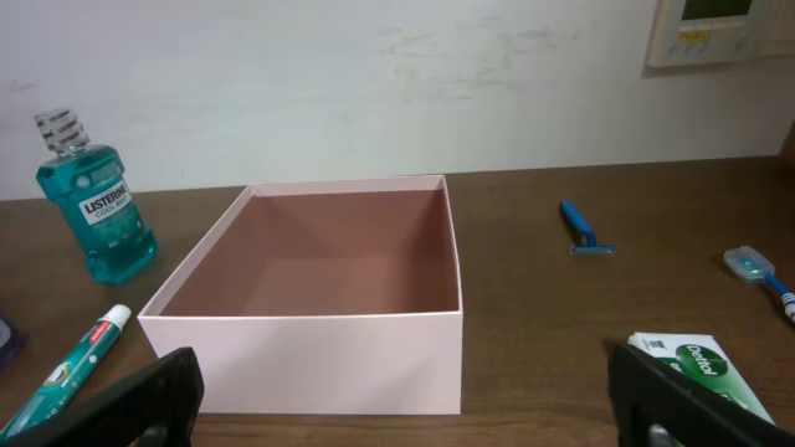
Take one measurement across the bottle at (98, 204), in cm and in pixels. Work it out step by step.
Real size ≈ 17.7 cm
Edges: (47, 113), (137, 272)
Size in pixels = √((137 − 47)² + (272 − 113)²) = 183 px
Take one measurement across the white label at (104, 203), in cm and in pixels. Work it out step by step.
Real size ≈ 4.6 cm
Edges: (85, 214), (128, 191)
Size in pixels = √((128 − 85)² + (214 − 191)²) = 49 px
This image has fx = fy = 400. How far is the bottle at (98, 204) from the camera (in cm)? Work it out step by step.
Distance = focal length × real size ÷ size in pixels = 400 × 17.7 ÷ 183 = 38.7 cm
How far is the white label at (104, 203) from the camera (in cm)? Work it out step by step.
Distance = focal length × real size ÷ size in pixels = 400 × 4.6 ÷ 49 = 37.6 cm
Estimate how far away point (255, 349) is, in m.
0.24
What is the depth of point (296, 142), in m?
0.61
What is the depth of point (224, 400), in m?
0.28
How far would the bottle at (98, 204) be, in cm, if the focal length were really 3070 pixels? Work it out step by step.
Distance = focal length × real size ÷ size in pixels = 3070 × 17.7 ÷ 183 = 296.9 cm
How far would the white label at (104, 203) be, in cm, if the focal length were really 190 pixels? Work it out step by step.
Distance = focal length × real size ÷ size in pixels = 190 × 4.6 ÷ 49 = 17.8 cm
